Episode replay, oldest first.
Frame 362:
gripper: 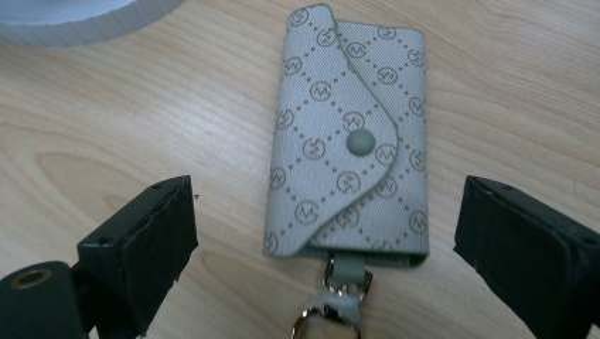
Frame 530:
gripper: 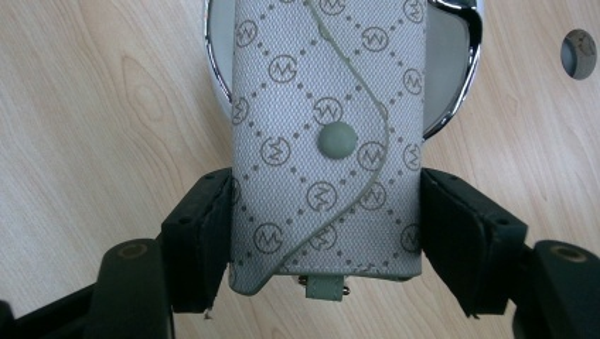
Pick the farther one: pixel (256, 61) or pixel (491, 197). pixel (491, 197)
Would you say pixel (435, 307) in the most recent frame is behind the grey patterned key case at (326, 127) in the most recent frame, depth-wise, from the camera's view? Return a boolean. True
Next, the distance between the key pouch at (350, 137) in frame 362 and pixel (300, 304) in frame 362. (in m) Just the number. 0.070
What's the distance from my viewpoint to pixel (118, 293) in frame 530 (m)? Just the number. 0.053
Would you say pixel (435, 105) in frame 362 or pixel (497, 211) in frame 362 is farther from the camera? pixel (435, 105) in frame 362
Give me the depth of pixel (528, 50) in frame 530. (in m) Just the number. 0.285
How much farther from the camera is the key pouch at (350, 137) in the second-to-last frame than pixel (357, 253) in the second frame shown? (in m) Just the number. 0.032
